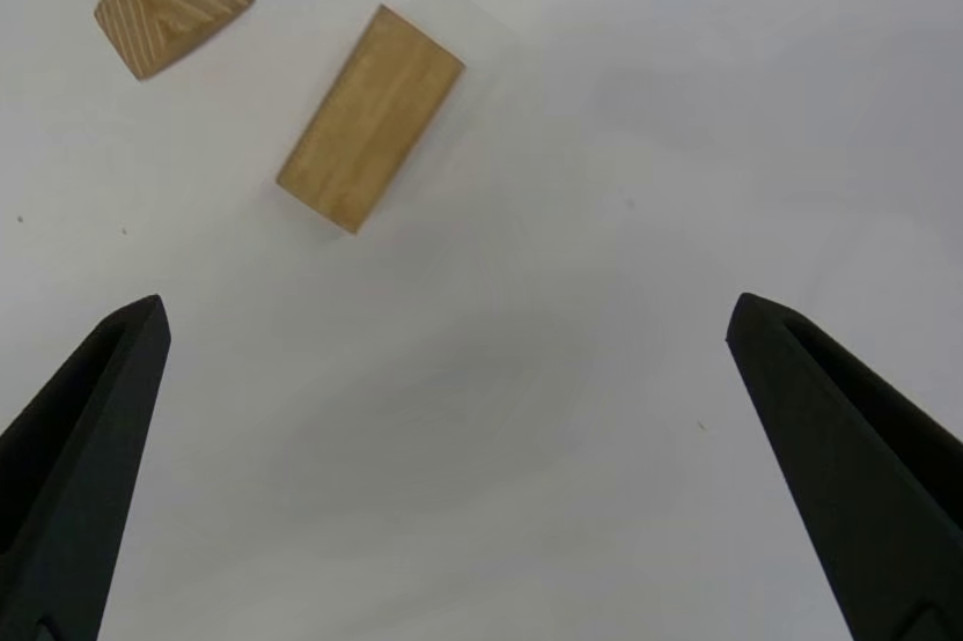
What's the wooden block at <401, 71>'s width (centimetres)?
about 3 cm

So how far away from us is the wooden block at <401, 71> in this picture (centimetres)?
about 21 cm

